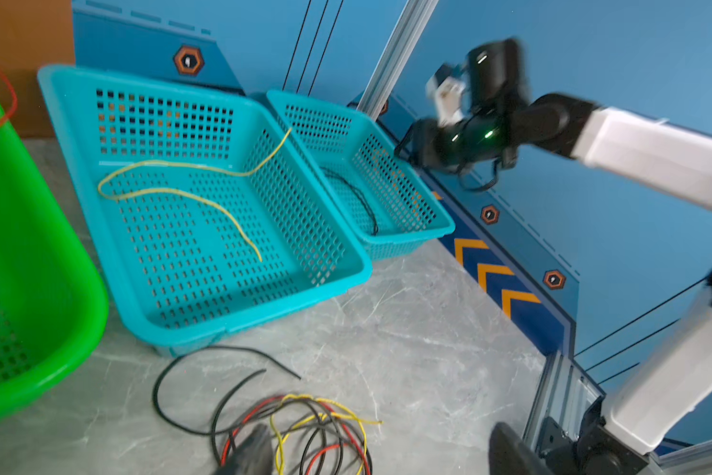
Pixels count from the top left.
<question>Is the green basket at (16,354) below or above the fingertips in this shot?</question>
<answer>The green basket at (16,354) appears above the fingertips in the shot.</answer>
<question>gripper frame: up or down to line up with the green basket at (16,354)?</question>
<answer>It's down.</answer>
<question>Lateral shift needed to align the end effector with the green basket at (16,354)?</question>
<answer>From here, 31.0 centimetres left.</answer>
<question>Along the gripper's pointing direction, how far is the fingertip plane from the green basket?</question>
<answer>The green basket is 14.5 centimetres ahead.</answer>
